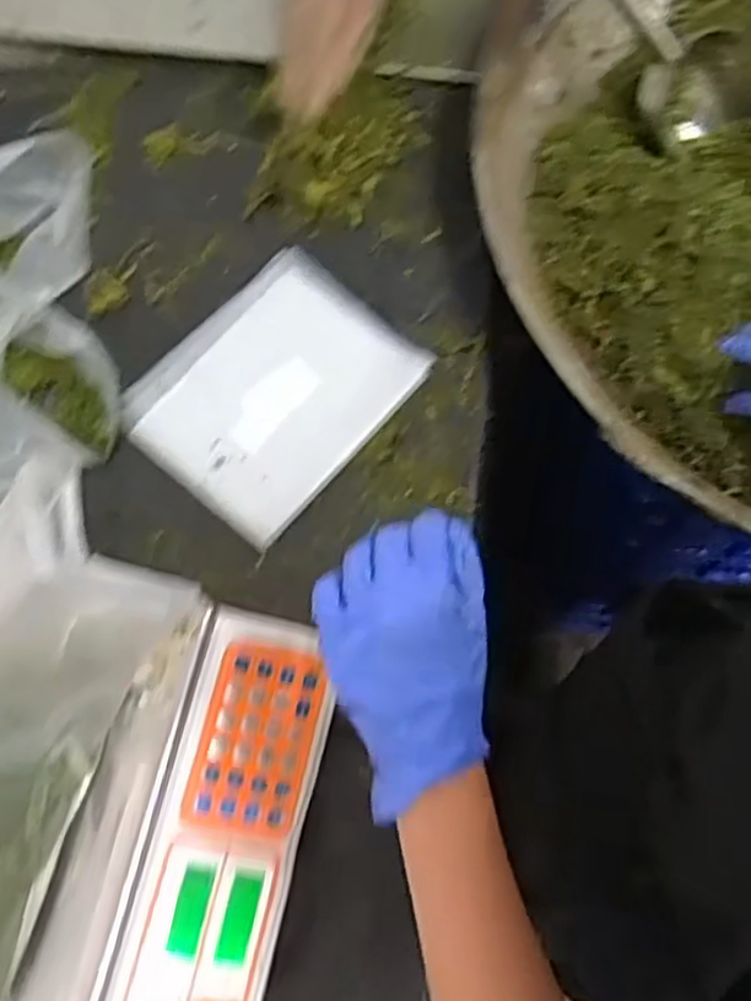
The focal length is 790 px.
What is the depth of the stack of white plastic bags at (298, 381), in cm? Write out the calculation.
Edges: (357, 298), (181, 486)
Actual size ≈ 21.9 cm
Size in the image = √((357 - 181)² + (486 - 298)²) = 258 px
Depth = focal length · actual size / size in the image = 790 · 21.9 / 258 = 67.1 cm
